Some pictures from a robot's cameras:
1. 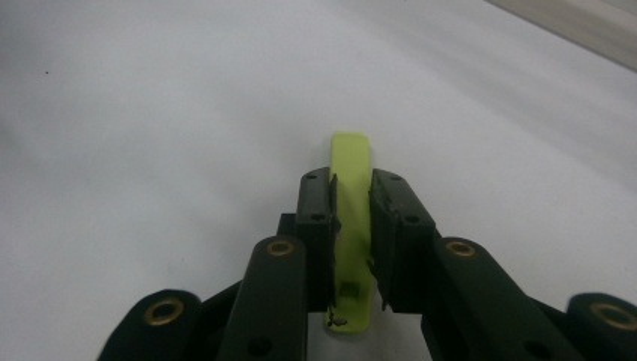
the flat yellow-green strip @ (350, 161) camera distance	98 mm
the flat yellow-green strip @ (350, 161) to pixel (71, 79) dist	124 mm
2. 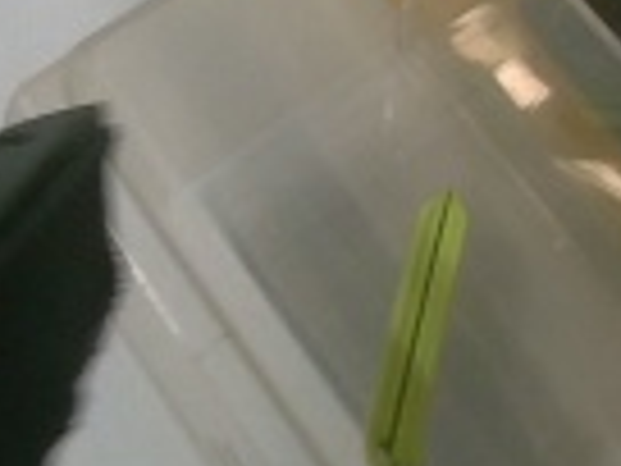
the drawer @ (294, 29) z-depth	182 mm
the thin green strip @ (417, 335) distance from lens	203 mm
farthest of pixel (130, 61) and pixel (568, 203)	pixel (568, 203)
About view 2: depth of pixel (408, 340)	204 mm
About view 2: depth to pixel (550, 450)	227 mm
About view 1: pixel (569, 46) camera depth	159 mm
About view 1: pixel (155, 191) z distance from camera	115 mm
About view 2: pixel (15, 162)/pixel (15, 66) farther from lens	pixel (15, 66)
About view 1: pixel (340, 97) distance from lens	138 mm
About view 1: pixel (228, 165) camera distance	121 mm
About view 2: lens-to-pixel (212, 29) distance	152 mm
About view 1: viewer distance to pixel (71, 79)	135 mm
